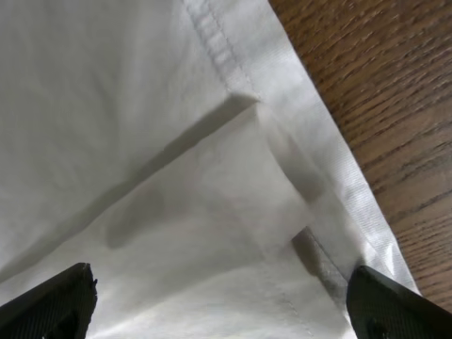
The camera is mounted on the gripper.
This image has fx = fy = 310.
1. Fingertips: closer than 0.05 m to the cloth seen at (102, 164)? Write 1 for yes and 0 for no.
0
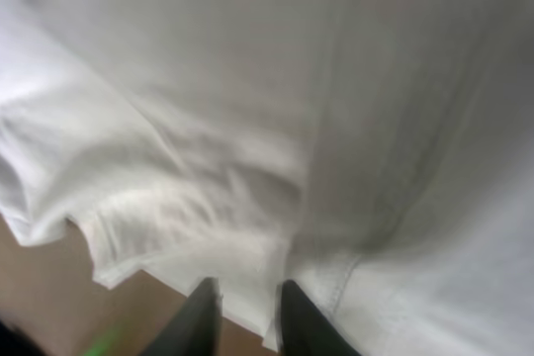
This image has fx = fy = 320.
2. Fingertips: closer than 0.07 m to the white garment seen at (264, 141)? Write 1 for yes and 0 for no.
1
